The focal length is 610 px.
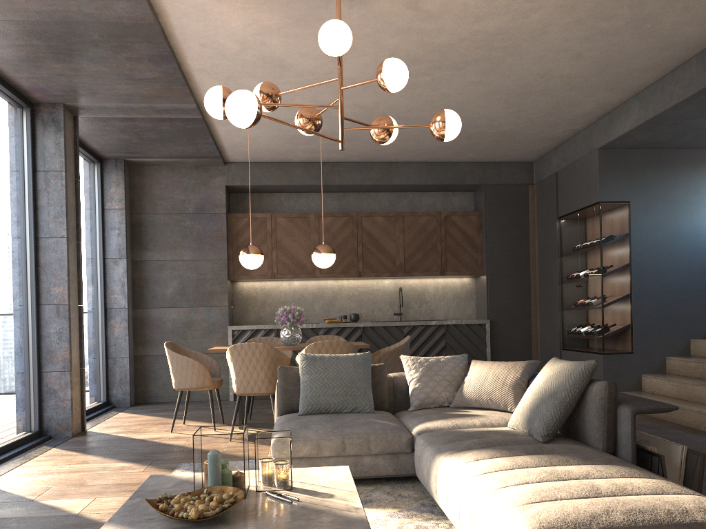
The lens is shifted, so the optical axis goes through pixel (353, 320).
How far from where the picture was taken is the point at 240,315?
8.30m

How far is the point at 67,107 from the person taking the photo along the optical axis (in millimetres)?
5554

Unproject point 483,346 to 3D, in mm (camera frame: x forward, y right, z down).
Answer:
(8021, 1721, 350)

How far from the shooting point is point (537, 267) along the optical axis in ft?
26.5

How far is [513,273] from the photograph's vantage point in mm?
8119

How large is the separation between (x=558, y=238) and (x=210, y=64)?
462cm

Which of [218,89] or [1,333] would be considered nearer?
[218,89]

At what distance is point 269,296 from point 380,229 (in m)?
1.77

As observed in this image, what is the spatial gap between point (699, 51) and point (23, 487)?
5.84 metres

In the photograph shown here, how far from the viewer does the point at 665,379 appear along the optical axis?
6082mm

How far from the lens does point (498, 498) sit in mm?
2252

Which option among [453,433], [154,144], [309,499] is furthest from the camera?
[154,144]

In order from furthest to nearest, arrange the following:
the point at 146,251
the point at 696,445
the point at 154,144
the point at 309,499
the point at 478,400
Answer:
the point at 146,251 > the point at 154,144 > the point at 696,445 > the point at 478,400 > the point at 309,499

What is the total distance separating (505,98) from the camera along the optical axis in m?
5.74

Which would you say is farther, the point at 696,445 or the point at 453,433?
the point at 696,445

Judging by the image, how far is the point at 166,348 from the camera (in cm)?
563

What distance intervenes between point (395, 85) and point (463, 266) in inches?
194

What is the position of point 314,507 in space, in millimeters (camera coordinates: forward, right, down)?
(2277, -143, 700)

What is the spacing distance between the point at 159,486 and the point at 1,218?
3379 mm

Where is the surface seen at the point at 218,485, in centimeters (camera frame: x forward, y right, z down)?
(238, -53, 65)

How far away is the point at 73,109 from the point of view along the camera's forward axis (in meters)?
5.61

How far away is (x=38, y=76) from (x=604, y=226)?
18.1 ft

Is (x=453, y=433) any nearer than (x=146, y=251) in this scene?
Yes
